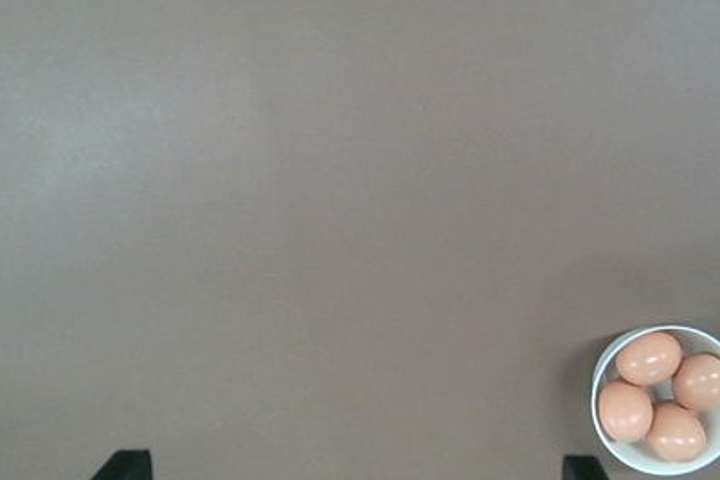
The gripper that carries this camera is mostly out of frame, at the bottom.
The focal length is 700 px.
### How far to the side of the end effector does the orange-brown egg at 647,362 lie?
Options: right by 20 cm | left by 20 cm
right by 20 cm

### Distance the end effector must still advance to draw even with the orange-brown egg at 647,362?
Options: 36 cm | 21 cm
36 cm

